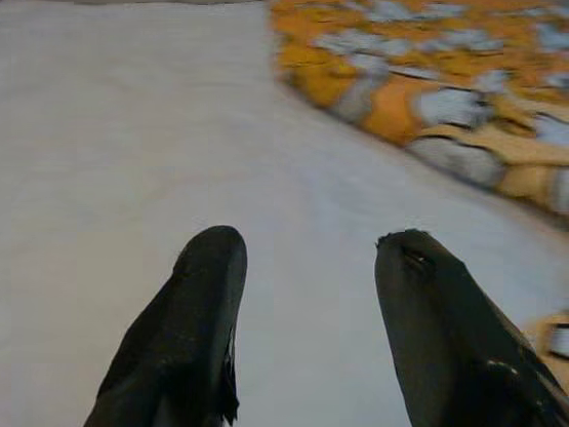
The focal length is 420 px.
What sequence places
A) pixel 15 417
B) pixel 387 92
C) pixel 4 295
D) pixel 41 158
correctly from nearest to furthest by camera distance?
1. pixel 15 417
2. pixel 4 295
3. pixel 41 158
4. pixel 387 92

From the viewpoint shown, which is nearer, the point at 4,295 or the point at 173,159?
the point at 4,295

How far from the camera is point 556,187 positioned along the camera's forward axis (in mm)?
434

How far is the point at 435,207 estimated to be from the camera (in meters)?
0.46

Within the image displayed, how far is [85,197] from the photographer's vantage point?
45.0 centimetres

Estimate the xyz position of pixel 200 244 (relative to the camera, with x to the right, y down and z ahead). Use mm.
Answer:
(-18, 7, 90)

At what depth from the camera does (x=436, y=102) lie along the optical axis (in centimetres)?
54.0

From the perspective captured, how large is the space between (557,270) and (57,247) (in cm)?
46.5

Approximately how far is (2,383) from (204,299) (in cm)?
30.8

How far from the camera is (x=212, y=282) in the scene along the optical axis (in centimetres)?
7.4

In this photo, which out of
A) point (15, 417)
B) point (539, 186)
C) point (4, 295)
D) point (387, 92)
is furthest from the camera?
point (387, 92)

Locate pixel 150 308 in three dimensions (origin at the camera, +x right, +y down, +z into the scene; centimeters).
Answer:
(-2.3, 1.6, 7.1)

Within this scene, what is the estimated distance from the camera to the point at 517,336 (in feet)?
0.22

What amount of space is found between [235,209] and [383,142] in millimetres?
239

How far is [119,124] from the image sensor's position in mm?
581

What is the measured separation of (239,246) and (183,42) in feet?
2.83

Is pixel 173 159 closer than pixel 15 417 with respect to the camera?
No

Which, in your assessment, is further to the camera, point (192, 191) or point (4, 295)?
point (192, 191)

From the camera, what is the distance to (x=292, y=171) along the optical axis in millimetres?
504

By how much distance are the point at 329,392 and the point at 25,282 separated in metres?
0.27

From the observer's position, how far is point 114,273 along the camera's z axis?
36.9 centimetres

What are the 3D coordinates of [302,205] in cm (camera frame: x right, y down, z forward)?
(2.0, -0.8, 45.3)

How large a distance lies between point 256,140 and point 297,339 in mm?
308
